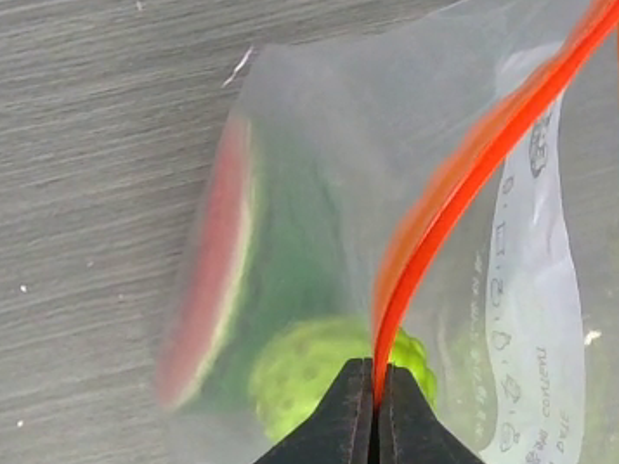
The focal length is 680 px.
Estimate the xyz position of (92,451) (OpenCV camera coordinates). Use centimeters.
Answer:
(-11.7, 11.9, 37.2)

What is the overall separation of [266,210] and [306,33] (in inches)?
3.63

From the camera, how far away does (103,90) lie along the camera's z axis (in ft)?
1.19

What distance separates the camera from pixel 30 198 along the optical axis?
36.5 centimetres

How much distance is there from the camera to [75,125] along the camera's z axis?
363 mm

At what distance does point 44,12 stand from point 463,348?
276 mm

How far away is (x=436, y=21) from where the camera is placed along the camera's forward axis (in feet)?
1.18

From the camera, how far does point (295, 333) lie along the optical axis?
0.36 meters

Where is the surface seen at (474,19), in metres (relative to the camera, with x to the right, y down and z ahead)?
(0.086, -0.110, 0.359)

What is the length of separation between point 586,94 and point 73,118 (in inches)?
10.56

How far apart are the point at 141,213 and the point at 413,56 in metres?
0.16

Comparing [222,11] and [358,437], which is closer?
[358,437]

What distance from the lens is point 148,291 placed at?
1.205ft

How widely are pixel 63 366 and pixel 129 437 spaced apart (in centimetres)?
5.1

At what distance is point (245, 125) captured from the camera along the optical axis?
363 millimetres

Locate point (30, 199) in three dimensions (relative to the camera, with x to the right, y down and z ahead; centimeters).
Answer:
(-14.1, -1.5, 36.5)

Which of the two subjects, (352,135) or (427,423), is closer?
(427,423)

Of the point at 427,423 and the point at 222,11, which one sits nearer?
the point at 427,423

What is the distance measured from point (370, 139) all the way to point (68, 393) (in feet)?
0.69

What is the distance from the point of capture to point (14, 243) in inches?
14.41

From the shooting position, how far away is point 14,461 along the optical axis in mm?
372
